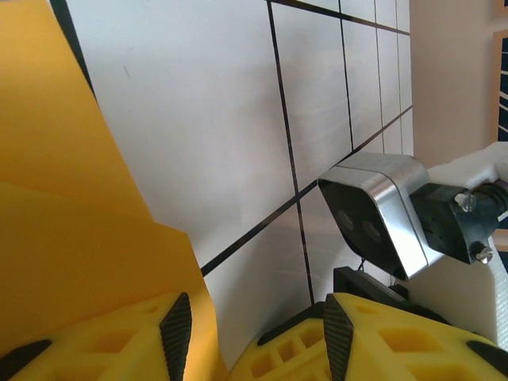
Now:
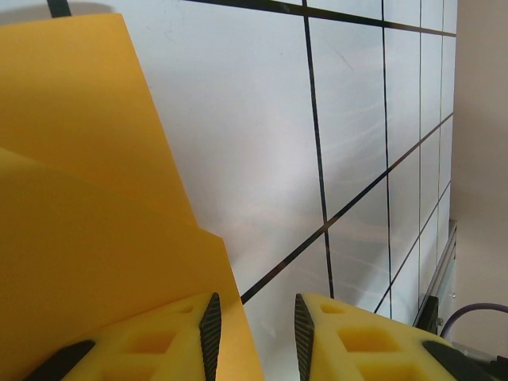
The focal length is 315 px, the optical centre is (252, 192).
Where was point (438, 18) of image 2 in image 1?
[392, 16]
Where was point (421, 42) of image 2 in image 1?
[377, 35]
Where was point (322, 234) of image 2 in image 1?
[295, 206]
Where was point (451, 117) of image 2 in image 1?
[410, 110]
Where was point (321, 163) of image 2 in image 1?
[291, 139]
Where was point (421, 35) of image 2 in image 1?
[377, 30]
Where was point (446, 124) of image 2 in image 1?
[406, 115]
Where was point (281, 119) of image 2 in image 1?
[251, 93]
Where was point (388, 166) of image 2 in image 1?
[354, 148]
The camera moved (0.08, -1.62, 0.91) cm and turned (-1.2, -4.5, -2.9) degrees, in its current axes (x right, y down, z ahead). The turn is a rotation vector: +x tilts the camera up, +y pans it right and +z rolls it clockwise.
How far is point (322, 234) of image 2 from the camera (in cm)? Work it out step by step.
In image 1: (295, 206)
Lens distortion: small
Corrected for the turn = (295, 206) rotated by (1.2, 4.5, 2.9) degrees = (320, 202)
Parallax in y = 202 − 234 = -32 px
Pixels from centre = 202 − 192 = 10 px
Depth = (focal length × move down − pixels from centre × move ahead) / parallax = (315 × (-1.62) − 10 × 0.91) / (-32) = (-510.3 − 9.1) / (-32) = -519.4 / (-32) = 16.2 cm
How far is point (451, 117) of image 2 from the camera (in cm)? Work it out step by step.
In image 1: (410, 110)
Lens distortion: small
Corrected for the turn = (410, 110) rotated by (1.2, 4.5, 2.9) degrees = (448, 108)
Parallax in y = 108 − 117 = -9 px, too small to triangulate
Depth ≈ 43.0 cm
